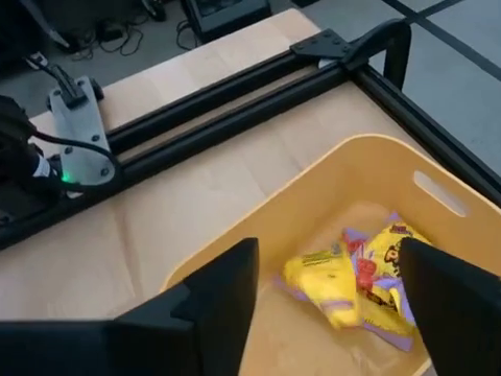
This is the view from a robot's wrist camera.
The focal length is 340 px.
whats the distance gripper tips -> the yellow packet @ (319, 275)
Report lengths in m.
0.146 m
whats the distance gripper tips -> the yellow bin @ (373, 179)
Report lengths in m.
0.179 m
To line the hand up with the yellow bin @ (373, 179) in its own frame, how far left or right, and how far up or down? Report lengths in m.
0.051 m to the right; 0.034 m down
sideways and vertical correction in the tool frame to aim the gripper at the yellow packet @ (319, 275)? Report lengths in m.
0.005 m to the right; 0.090 m down
